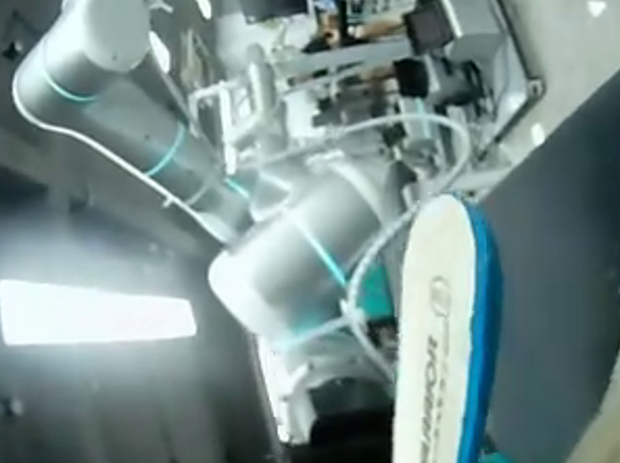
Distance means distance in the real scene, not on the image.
The segment joining point (x=134, y=242) and point (x=130, y=416) has a length of 167 centimetres.
Going straight from point (x=80, y=441) to point (x=547, y=453) covers 325 centimetres.
Looking through the camera, point (x=535, y=26) is about 155 centimetres away.
Measured from the camera, point (x=132, y=270) is 408 centimetres away.
As the crow flies, point (x=547, y=290) to point (x=132, y=270) is 420 centimetres.
Relative to the camera, point (x=134, y=242) sits at a depth of 421 centimetres.
